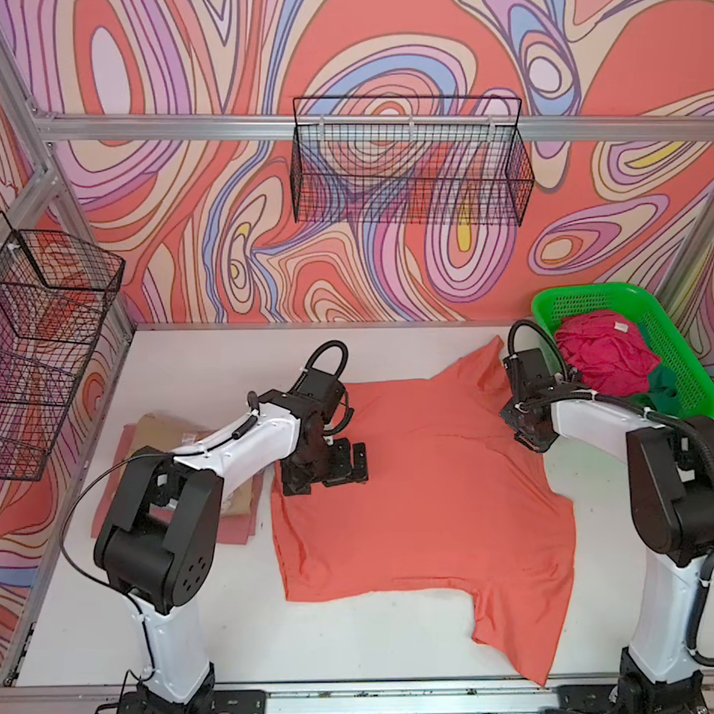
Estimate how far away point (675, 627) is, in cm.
60.3
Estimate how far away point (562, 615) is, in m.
0.84
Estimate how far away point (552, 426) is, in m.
0.76
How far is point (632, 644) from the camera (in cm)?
67.3
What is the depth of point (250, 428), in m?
0.62
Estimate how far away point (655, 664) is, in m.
0.63
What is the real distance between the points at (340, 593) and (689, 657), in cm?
47.0
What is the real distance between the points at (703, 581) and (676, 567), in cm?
3.3
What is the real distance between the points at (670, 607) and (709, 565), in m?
0.07
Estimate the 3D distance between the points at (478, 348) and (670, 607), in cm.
69.8
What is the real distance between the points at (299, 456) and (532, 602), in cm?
42.5
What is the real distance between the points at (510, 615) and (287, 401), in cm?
47.6
